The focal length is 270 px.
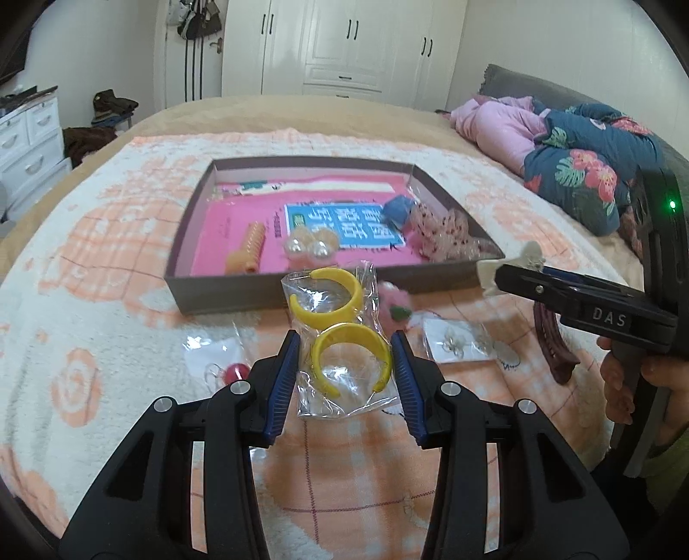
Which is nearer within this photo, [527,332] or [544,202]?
[527,332]

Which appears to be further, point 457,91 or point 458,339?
point 457,91

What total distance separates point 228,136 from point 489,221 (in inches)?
21.92

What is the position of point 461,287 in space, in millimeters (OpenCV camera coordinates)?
(115, 13, 243)

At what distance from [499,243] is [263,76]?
260.4cm

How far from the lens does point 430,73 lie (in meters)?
2.11

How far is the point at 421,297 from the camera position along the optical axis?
0.23 metres

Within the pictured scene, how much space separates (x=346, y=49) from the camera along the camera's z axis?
6.091 ft

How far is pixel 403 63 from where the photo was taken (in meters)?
2.02

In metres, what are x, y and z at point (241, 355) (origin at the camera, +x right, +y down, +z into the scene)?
(-0.065, 0.051, 0.154)

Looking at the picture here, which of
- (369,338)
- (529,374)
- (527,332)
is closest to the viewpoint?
(369,338)

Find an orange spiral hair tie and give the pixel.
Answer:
[250, 250]

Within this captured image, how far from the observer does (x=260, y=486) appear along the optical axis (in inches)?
3.96

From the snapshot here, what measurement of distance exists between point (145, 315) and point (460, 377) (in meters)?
0.24

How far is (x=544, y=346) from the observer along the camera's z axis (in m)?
0.19

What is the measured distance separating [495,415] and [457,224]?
252 millimetres

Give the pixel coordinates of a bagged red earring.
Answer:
[235, 371]

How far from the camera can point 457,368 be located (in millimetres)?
174

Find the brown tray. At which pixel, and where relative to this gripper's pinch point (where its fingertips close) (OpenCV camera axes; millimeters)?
[233,297], offset (-78, -18, 45)

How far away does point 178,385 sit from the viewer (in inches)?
5.21

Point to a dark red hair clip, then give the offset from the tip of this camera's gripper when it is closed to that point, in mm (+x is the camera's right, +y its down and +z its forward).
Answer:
[553, 349], offset (196, 35, 52)
